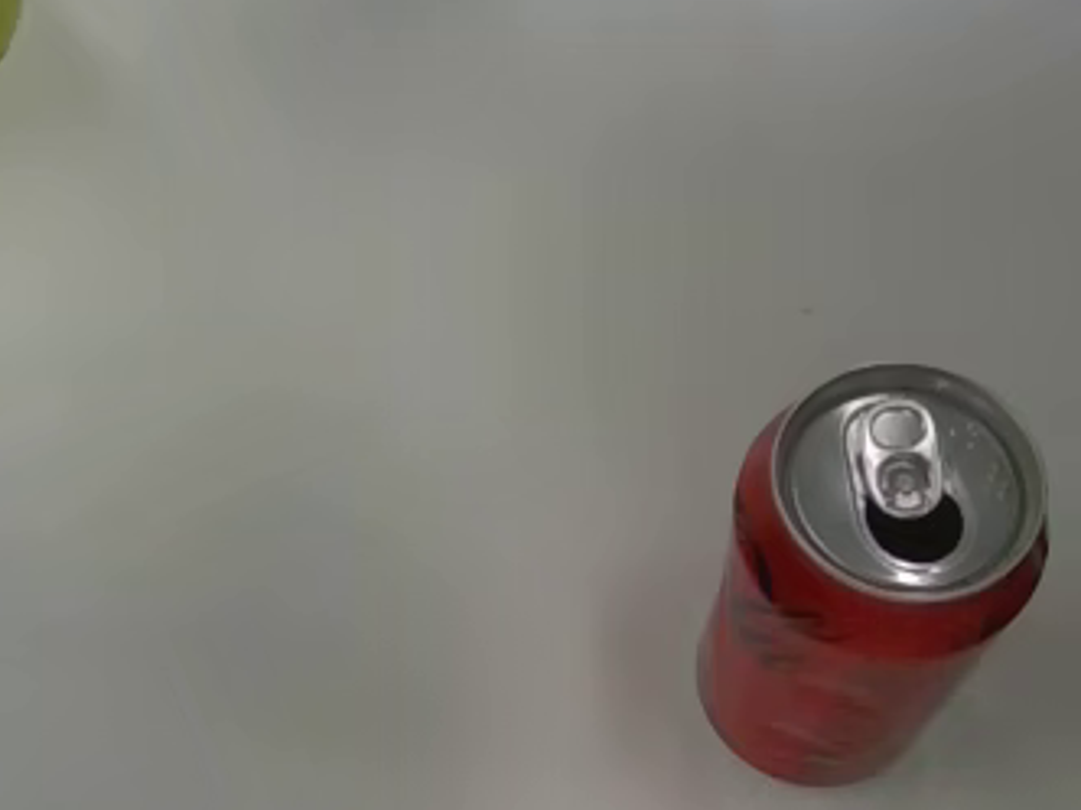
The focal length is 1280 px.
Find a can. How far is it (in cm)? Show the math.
Location: (867, 551)
Endpoints: (741, 472), (971, 663)
Apparent span = √((971 - 741)² + (663 - 472)²) = 299 px
Real span ≈ 6.2 cm
Depth = focal length × real span / apparent span = 1280 × 6.2 / 299 = 26.5 cm
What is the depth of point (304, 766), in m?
0.368
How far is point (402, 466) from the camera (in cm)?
40.6
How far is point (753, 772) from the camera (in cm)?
35.9
